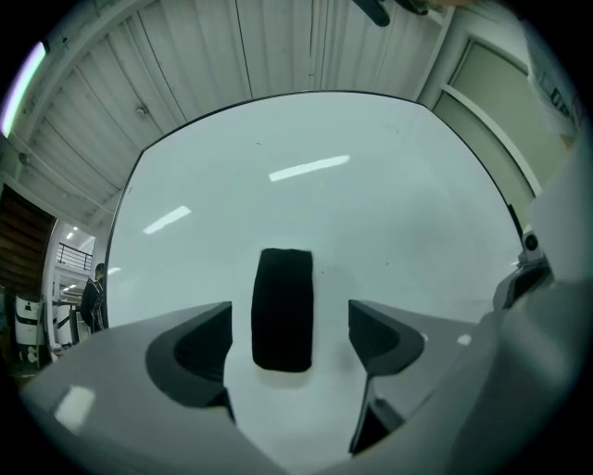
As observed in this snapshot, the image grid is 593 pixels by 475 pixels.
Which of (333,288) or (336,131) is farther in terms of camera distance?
(336,131)

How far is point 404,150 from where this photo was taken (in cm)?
21.0

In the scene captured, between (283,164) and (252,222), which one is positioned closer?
(252,222)

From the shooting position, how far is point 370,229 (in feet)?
0.518

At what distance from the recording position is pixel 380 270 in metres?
0.141

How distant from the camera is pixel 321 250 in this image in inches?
5.97

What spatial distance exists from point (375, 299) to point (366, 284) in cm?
2.0

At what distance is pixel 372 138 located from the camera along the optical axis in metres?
0.219

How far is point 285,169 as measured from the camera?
0.634ft

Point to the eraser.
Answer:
(283,309)

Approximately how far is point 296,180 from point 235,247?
0.390 feet

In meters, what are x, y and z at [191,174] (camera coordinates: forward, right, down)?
(0.203, -0.186, -0.110)

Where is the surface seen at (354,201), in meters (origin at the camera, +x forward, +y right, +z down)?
(0.172, 0.076, -0.046)

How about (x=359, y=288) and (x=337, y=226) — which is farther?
(x=337, y=226)

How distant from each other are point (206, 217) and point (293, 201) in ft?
0.396

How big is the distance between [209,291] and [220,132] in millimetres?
318

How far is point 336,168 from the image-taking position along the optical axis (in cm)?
19.2

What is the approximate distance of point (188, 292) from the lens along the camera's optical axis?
0.139 meters
